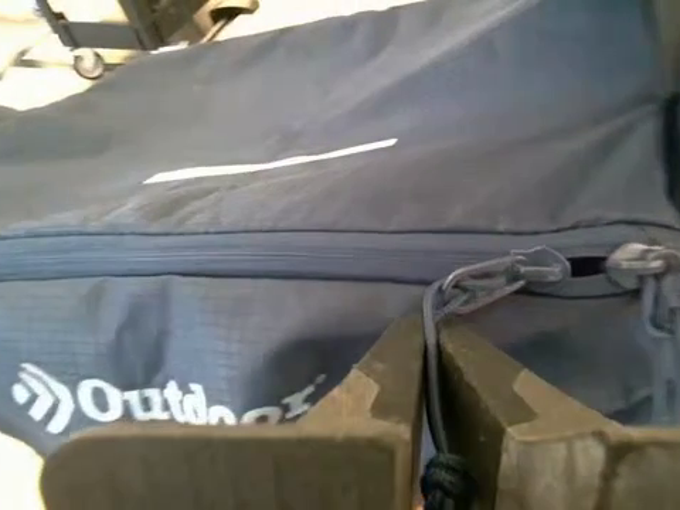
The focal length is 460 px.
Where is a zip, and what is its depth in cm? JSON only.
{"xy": [412, 259], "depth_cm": 10.8}
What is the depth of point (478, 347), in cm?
8.3
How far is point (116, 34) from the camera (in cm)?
181.1
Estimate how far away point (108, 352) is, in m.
0.13
